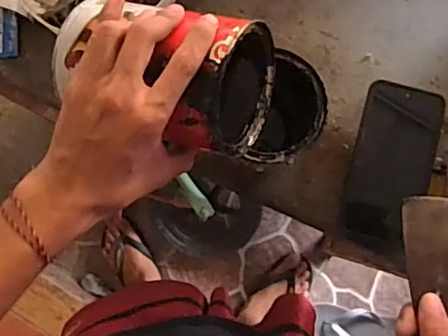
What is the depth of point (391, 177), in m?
0.580
